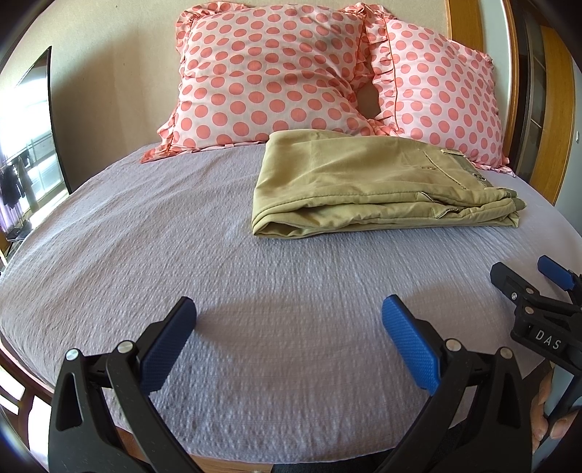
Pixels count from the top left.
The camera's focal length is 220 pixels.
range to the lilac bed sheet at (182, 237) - 16.7 centimeters
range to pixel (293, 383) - 8.4 centimeters
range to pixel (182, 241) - 16.3 centimeters
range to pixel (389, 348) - 9.5 centimeters
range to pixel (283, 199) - 15.9 centimeters
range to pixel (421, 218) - 15.4 centimeters
